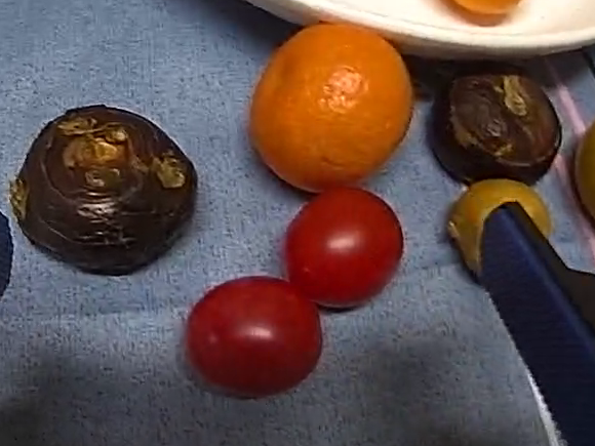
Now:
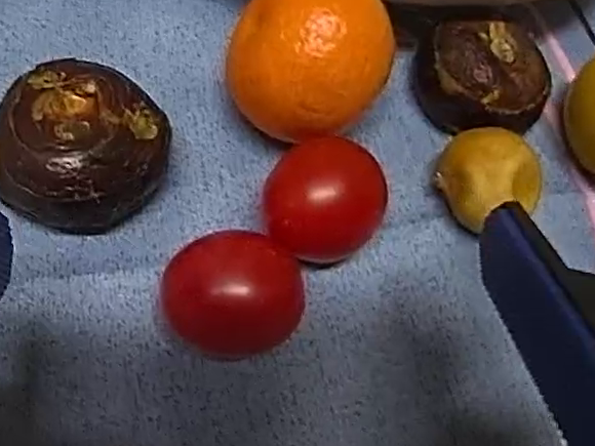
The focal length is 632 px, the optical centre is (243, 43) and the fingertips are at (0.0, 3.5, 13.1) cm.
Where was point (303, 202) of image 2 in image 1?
[322, 250]
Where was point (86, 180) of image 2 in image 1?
[116, 226]
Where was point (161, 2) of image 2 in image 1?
[187, 49]
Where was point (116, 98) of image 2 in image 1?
[145, 147]
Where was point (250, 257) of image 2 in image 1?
[271, 302]
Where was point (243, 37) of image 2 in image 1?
[268, 90]
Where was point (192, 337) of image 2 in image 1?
[213, 376]
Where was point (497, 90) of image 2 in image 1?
[509, 144]
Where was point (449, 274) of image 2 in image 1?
[459, 319]
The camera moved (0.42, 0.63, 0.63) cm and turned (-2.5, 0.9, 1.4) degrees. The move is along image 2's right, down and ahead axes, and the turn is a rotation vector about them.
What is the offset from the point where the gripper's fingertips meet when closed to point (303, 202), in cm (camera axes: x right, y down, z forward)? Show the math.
In image 1: (322, 250)
Lens distortion: too large to triangulate
Depth ≈ 13.2 cm
Right of the camera = (x − centre x) × depth / focal length = (303 − 243) × 13.2 / 632 = 1.3 cm
Down from the camera = (y − centre y) × depth / focal length = (202 − 43) × 13.2 / 632 = 3.3 cm
From the fingertips = (right, down, depth) − fingertips = (1.3, 3.3, 13.2) − (0.0, 3.5, 13.1) = (1.3, -0.2, 0.1) cm
If I closed now, would that point be between the fingertips? yes
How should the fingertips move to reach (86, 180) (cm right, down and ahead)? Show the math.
In image 1: (116, 226)
Lens distortion: small
With the camera's turn undone = (116, 226) rotated by (2.5, -0.9, -1.4) degrees = (111, 200)
Disparity in x = 111 − 86 = 25 px
Pixels from centre = 111 − 243 = -132 px
Depth = (focal length × move right − pixels from centre × move ahead) / disparity = (632 × 0.42 − (-132) × 0.63) / 25 = (265.44 − (-83.16)) / 25 = 348.6 / 25 = 13.9 cm
Right of the camera ≈ -3.6 cm
Down from the camera ≈ 3.2 cm
From the fingertips = (right, down, depth) − fingertips = (-3.6, 3.2, 13.9) − (0.0, 3.5, 13.1) = (-3.6, -0.3, 0.8) cm
If I closed now, would that point be between the fingertips? maybe
